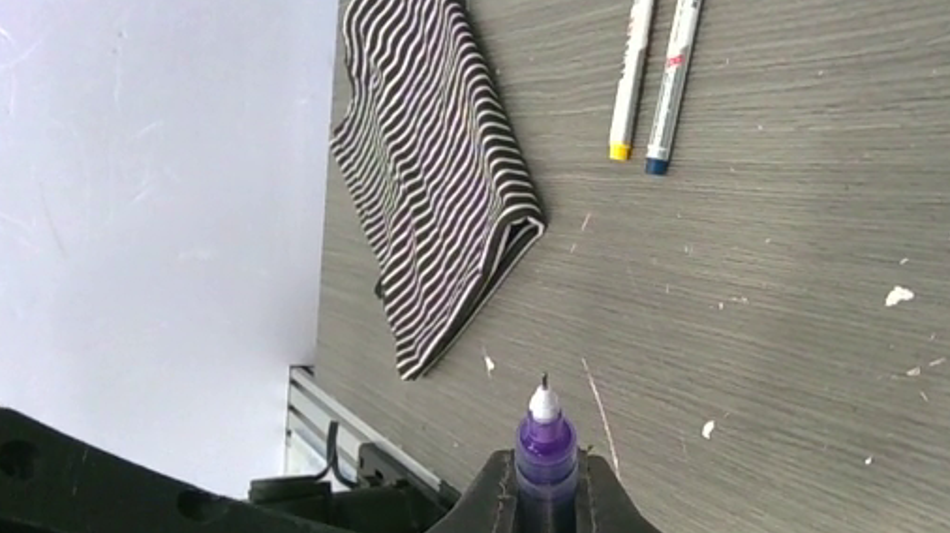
tcp to the black-and-white striped cloth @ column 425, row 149 along the approach axis, how far
A: 23 cm B: 38 cm
B

left or right of the gripper, the black-and-white striped cloth?
A: left B: right
A

How far are the gripper fingertips from the purple pen?
A: 6 cm B: 4 cm
B

